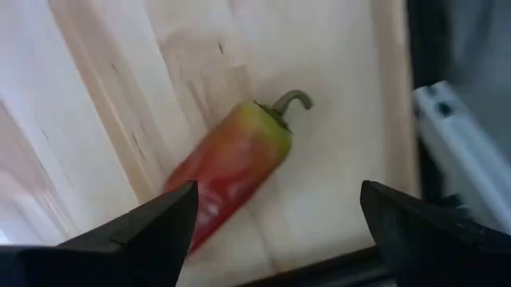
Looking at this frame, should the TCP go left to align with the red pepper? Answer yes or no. Yes.
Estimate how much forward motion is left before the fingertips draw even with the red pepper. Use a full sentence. The gripper's remaining advance to be level with the red pepper is 0.022 metres.
